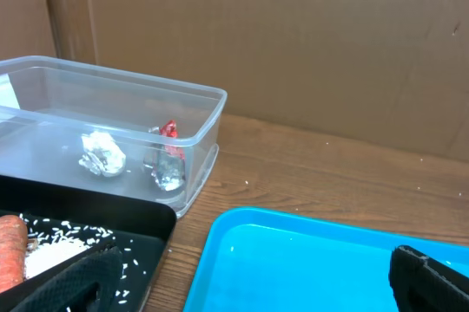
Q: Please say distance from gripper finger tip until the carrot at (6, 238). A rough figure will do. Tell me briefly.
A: Around 26 centimetres, I'd say.
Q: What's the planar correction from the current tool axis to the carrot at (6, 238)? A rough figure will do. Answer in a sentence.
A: It's 21 centimetres to the left and 10 centimetres down in the gripper's frame.
